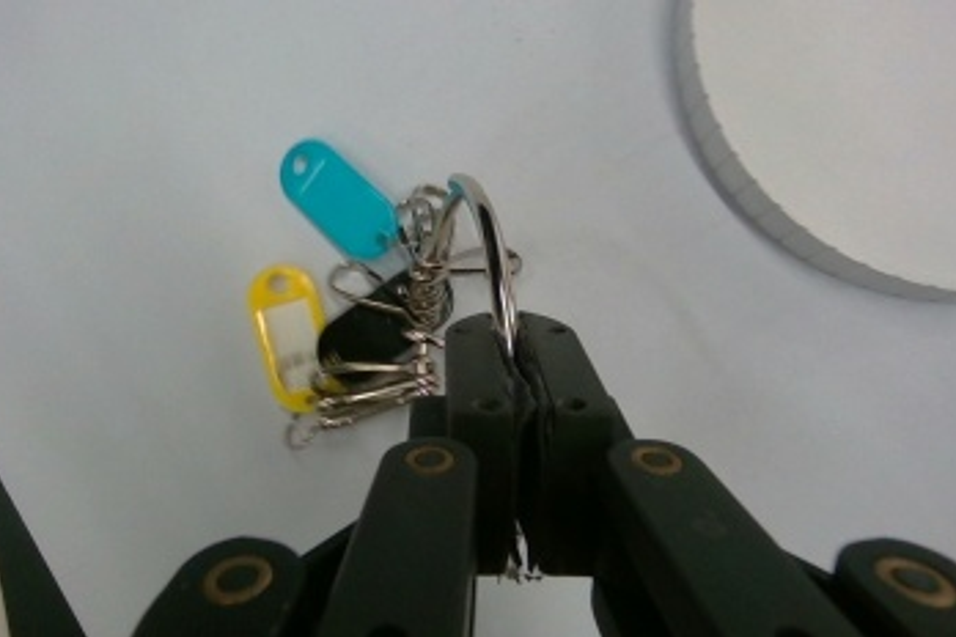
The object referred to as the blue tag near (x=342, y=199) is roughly 45 mm long.
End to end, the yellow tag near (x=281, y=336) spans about 46 mm.
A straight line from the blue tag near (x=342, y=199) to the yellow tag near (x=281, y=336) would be 48 mm long.
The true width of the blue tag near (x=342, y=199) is 21 mm.
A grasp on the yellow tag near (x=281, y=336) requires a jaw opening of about 19 mm.
